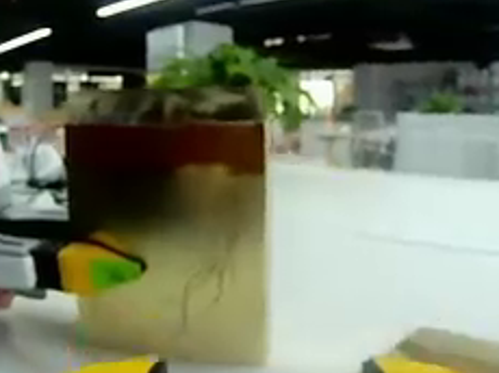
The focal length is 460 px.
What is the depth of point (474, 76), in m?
5.205
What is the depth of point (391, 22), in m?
5.393
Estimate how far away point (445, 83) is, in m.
5.310
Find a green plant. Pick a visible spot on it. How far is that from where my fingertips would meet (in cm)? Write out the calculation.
Where the fingertips would meet: at (294, 340), depth ≈ 12.8 cm
Green plant: at (231, 66), depth ≈ 97.9 cm
Ahead = object depth − fingertip depth = 97.9 − 12.8 = 85.1 cm
Right of the fingertips ≈ -6.5 cm
Down from the fingertips ≈ -24.1 cm
Total distance = √(ahead² + right² + down²) = √(85.1² + (-6.5)² + (-24.1)²) = 88.7 cm
